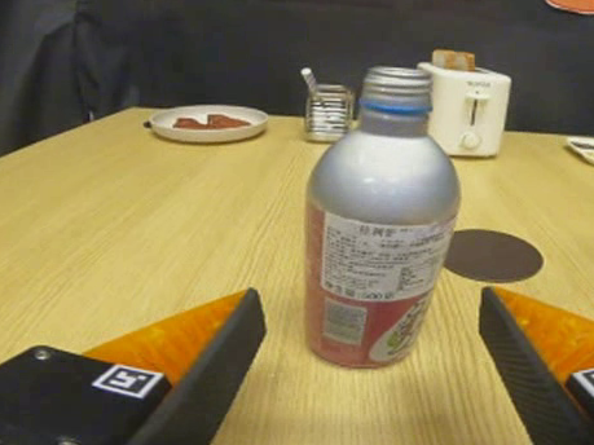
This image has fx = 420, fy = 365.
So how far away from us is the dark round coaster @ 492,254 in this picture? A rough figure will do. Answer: 31 centimetres
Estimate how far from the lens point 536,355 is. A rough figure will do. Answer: 9 centimetres
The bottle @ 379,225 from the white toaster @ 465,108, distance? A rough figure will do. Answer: 45 centimetres
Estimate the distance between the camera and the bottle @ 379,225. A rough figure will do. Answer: 15 centimetres
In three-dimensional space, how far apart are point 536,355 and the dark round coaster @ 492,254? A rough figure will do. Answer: 24 centimetres
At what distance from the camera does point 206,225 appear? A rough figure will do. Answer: 37 centimetres
